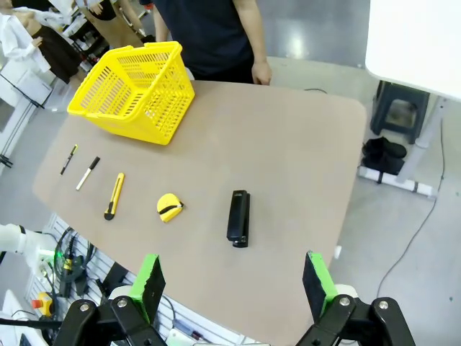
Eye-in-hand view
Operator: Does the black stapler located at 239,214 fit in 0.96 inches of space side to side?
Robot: No
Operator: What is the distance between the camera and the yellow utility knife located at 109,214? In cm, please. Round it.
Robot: Around 69 centimetres
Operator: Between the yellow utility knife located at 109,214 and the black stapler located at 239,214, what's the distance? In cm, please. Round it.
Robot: Around 40 centimetres
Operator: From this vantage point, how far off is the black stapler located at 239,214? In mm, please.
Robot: Around 528 millimetres
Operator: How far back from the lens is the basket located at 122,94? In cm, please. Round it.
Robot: Around 84 centimetres
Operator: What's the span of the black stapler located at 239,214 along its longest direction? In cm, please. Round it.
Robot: Around 12 centimetres
